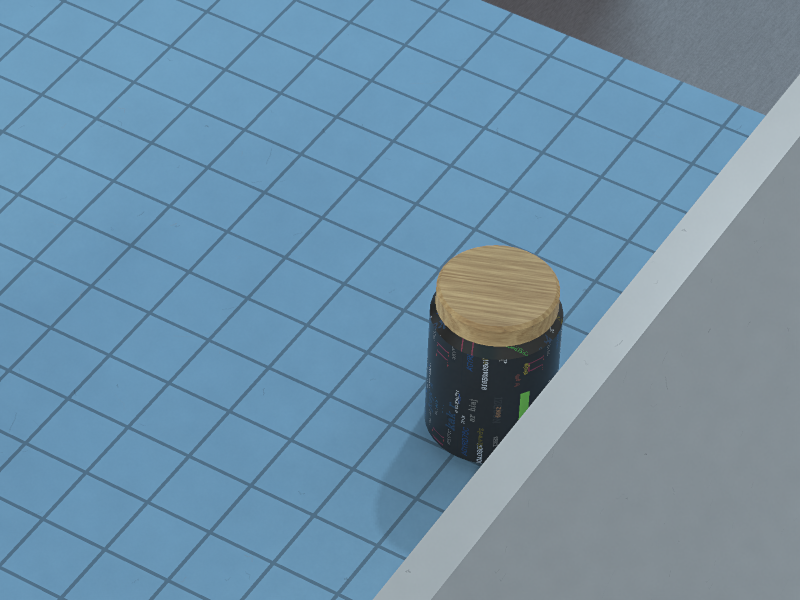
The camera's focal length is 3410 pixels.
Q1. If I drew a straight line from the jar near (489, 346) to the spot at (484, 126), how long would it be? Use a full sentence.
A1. A straight line from the jar near (489, 346) to the spot at (484, 126) would be 0.3 metres long.

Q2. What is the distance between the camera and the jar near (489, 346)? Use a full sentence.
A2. In camera coordinates, the jar near (489, 346) has a depth of 1.8 metres.

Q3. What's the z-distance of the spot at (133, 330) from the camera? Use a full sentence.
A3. The distance from the camera to the spot at (133, 330) is 1.9 metres.

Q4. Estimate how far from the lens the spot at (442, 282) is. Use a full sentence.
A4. The spot at (442, 282) has a depth from the camera of 1.8 metres.

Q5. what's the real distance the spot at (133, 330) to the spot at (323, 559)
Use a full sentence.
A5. The 3D distance between the spot at (133, 330) and the spot at (323, 559) comes to 0.2 metres.

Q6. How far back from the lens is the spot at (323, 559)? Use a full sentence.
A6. The spot at (323, 559) is at a depth of 1.8 metres.

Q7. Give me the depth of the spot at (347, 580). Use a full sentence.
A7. The distance between the lens and the spot at (347, 580) is 1.8 metres.

